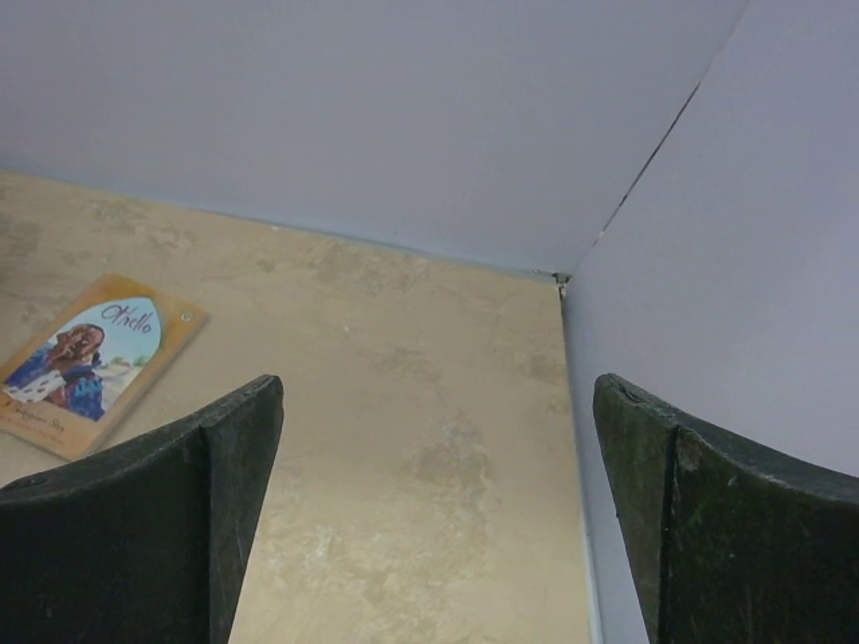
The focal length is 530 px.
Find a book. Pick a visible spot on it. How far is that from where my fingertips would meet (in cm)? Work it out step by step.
Where the fingertips would meet: pixel (434, 385), depth ≈ 15.0 cm
Book: pixel (73, 381), depth ≈ 52.2 cm
Ahead = object depth − fingertip depth = 52.2 − 15.0 = 37.2 cm
Right of the fingertips ≈ -36.5 cm
Down from the fingertips ≈ 3.7 cm
Straight-line distance = √(ahead² + right² + down²) = √(37.2² + (-36.5)² + 3.7²) = 52.2 cm
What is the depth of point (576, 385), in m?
0.68
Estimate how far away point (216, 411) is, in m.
0.12
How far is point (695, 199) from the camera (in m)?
0.53
